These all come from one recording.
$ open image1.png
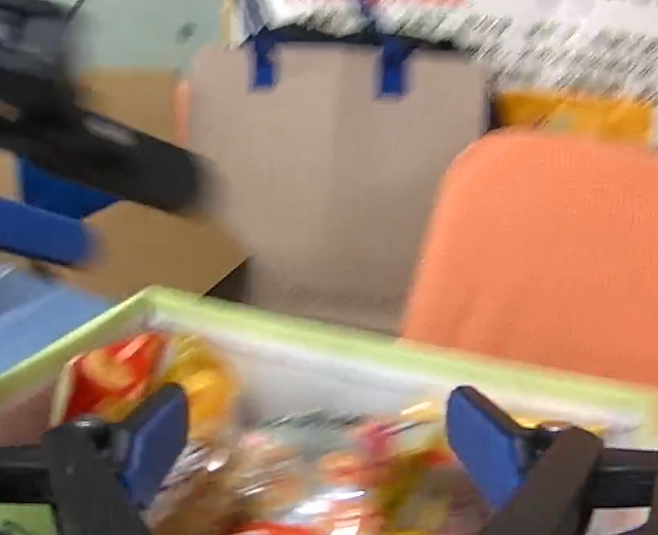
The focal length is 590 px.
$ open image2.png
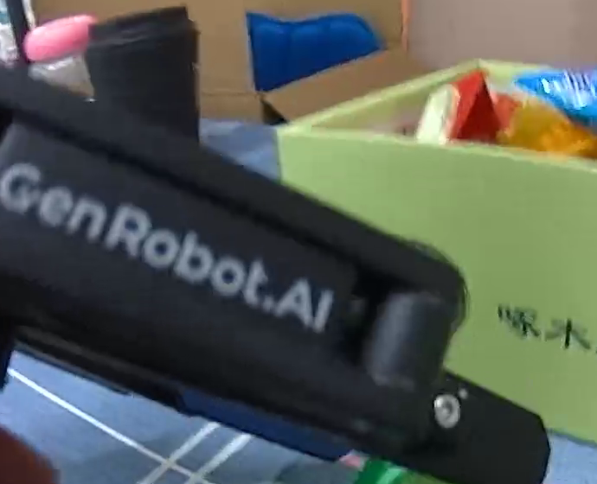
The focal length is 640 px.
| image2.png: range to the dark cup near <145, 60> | 428 millimetres |
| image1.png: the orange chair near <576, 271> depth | 597 millimetres |
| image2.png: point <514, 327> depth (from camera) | 186 millimetres |
